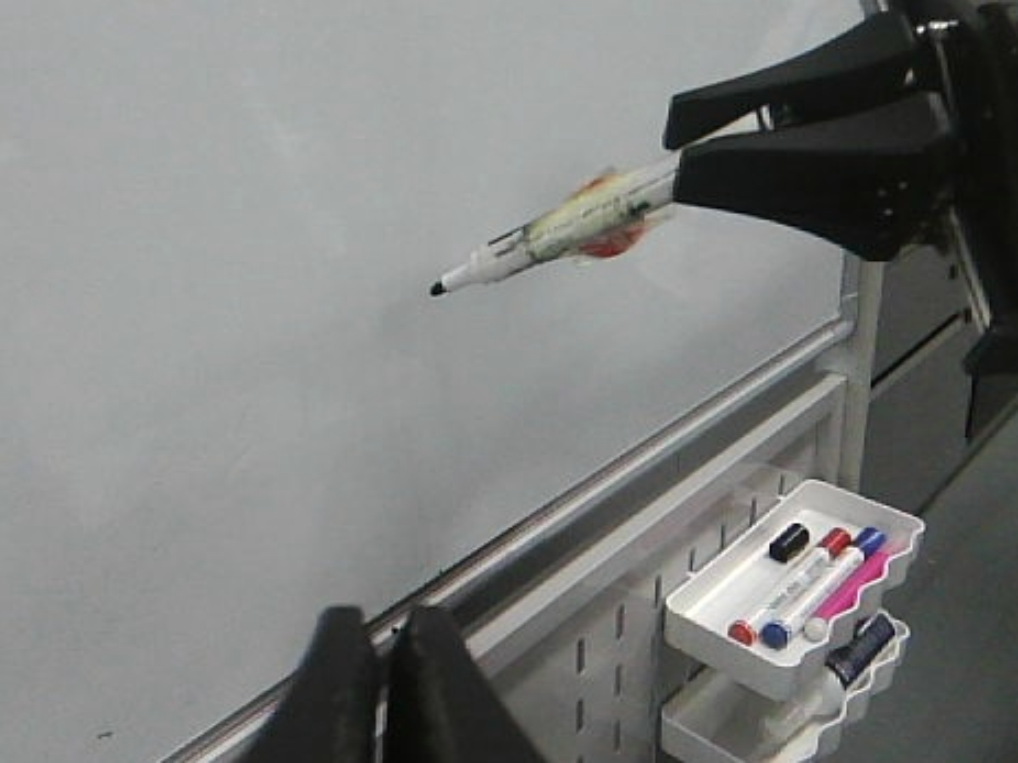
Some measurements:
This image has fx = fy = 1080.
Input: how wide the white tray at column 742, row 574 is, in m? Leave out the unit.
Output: 0.098
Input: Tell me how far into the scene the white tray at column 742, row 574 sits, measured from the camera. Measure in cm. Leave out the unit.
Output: 71.1
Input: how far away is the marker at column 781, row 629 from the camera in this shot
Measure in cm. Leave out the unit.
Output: 65.3
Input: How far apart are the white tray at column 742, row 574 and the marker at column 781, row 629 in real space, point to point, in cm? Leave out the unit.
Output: 6.3
